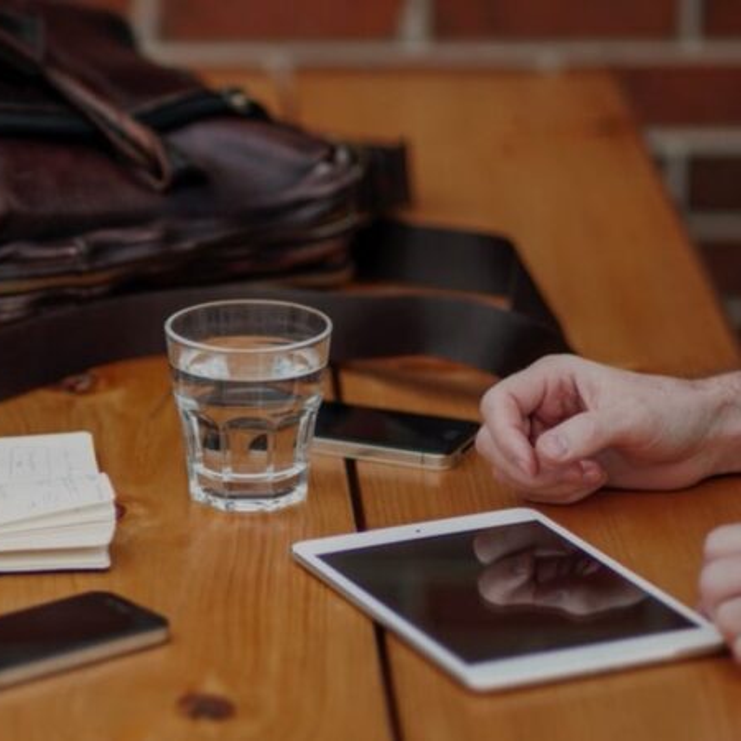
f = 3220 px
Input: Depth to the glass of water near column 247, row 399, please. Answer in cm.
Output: 157.2 cm
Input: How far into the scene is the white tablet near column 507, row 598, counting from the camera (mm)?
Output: 1445 mm
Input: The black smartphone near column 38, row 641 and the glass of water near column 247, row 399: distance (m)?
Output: 0.223 m
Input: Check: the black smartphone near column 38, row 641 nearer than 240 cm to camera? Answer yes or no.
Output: yes
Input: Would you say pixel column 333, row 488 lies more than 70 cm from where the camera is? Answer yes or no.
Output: yes
